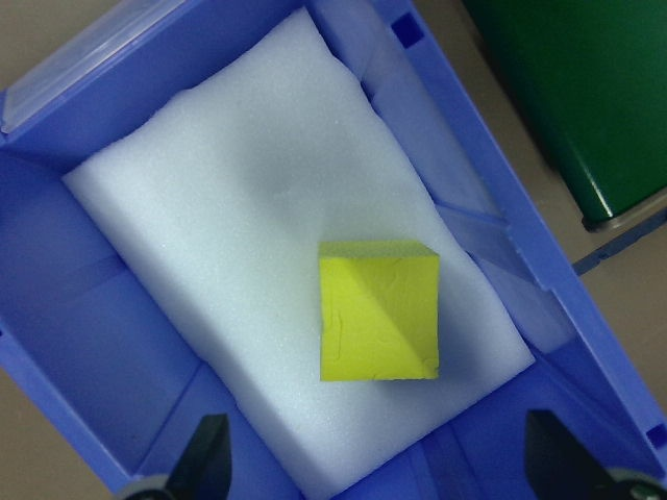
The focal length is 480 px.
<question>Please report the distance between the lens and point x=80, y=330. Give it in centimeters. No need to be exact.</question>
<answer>Approximately 22 cm</answer>
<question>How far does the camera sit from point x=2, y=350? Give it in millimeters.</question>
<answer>Approximately 186 mm</answer>
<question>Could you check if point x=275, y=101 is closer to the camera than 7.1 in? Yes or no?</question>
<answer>No</answer>
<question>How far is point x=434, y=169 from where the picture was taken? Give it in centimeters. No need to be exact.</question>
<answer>Approximately 24 cm</answer>
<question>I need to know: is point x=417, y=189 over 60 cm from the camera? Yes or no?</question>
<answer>No</answer>
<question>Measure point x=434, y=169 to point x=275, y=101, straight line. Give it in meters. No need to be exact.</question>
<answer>Approximately 0.10 m</answer>
